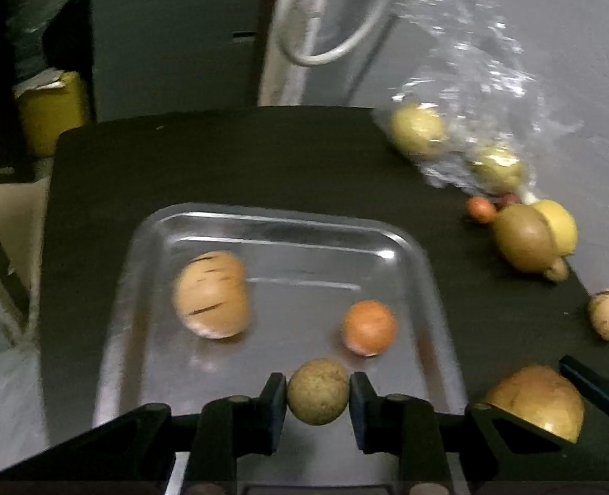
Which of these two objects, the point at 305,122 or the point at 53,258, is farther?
the point at 305,122

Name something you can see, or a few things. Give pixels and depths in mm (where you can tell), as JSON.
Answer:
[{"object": "dark board", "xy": [211, 165], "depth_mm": 317}, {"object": "yellow lemon", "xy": [560, 225], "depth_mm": 304}, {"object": "pale round fruit", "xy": [608, 314], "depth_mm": 267}, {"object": "clear plastic bag", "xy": [478, 87]}, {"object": "brown kiwi-like fruit", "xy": [525, 238], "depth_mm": 282}, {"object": "small round brown-green fruit", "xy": [316, 404], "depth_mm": 127}]

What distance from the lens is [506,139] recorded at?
0.34 metres

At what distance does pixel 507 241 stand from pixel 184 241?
25.8cm

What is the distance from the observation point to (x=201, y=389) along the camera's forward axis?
7.58 inches

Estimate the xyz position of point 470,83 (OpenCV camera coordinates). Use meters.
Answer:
(0.155, -0.160, 0.315)

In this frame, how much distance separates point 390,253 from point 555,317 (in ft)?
0.56

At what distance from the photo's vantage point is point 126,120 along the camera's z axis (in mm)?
342

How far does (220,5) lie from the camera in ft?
2.68

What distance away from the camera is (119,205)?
10.57 inches

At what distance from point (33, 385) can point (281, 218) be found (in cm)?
95.7

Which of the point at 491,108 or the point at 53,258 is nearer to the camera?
the point at 53,258

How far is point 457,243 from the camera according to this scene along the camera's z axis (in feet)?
1.04

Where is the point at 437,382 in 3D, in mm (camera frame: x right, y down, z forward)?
(82, 81, 213)

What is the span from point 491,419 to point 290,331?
0.516ft

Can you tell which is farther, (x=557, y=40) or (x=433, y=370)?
(x=557, y=40)

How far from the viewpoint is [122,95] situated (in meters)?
0.90

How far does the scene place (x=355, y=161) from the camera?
1.191ft
